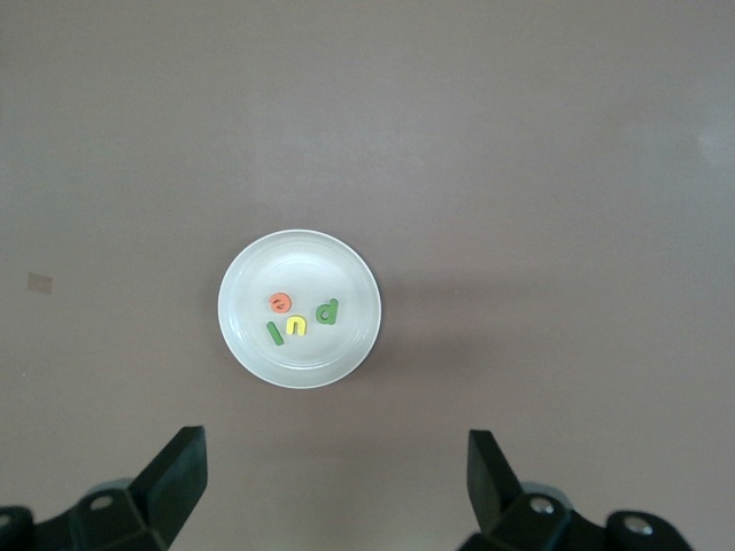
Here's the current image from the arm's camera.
For alignment with the plate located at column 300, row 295, the direction of travel is left.
Only counting the approach direction, the plate is forward of the fingertip plane by 395 millimetres.
